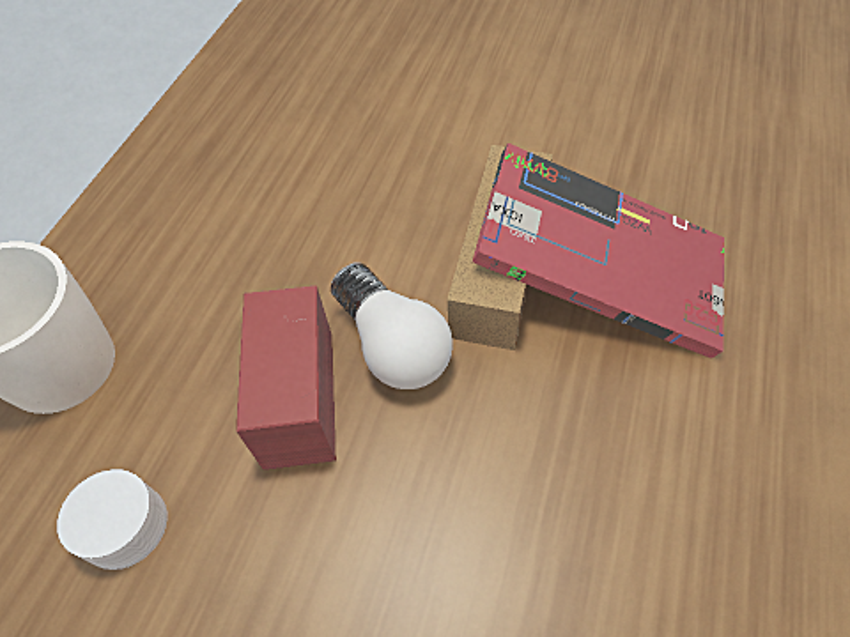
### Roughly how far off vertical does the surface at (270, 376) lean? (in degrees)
90°.

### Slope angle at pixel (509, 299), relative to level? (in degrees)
1°.

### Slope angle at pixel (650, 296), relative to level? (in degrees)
20°.

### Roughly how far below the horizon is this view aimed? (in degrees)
57°.

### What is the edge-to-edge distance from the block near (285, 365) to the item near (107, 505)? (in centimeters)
4.9 centimeters.

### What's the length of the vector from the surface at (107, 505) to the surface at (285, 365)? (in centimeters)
10.3 centimeters.

